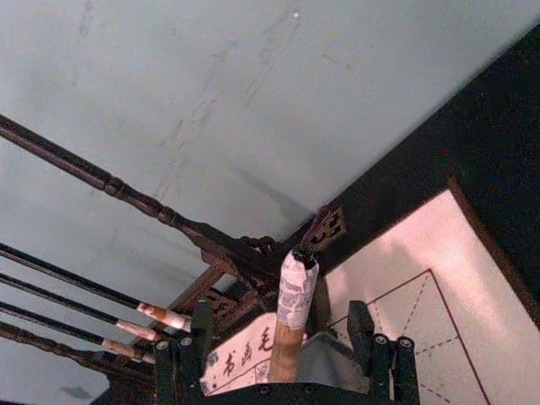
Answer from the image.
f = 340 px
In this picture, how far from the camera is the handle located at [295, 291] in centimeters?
Close to 13.7 centimetres.

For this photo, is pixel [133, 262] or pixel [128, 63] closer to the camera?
I'd say pixel [128, 63].

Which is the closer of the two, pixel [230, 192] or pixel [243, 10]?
Pixel [243, 10] is closer to the camera.

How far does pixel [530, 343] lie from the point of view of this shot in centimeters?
17.3 centimetres from the camera.

